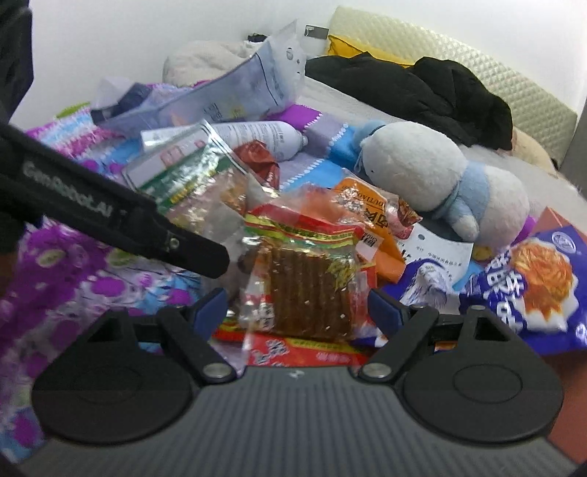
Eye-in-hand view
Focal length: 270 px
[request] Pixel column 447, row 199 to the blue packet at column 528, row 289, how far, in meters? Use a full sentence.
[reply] Pixel column 447, row 199 and the blue packet at column 528, row 289 are 0.188m apart.
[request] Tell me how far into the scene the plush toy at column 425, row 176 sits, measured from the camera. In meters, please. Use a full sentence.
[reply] From where the picture was taken, the plush toy at column 425, row 176 is about 0.268m away.
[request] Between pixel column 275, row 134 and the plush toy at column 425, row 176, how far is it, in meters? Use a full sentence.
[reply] The distance from the plush toy at column 425, row 176 to pixel column 275, row 134 is 0.192m.
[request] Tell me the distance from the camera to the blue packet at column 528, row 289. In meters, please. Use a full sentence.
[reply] The distance from the camera to the blue packet at column 528, row 289 is 0.104m.
